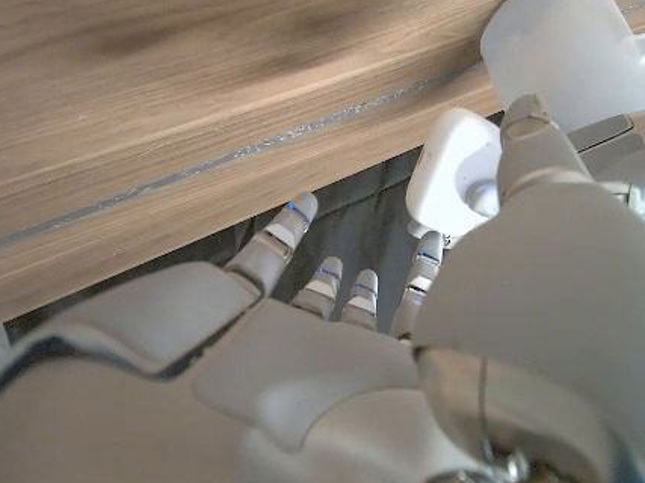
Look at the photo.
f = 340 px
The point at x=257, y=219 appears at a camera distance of 678 millimetres.
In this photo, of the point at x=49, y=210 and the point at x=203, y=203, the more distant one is the point at x=203, y=203.
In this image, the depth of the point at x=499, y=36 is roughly 363 millimetres.
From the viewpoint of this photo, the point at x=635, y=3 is 498 millimetres away.
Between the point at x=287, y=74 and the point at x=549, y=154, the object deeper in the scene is the point at x=287, y=74.
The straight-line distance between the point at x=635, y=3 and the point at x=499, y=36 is 396 millimetres.
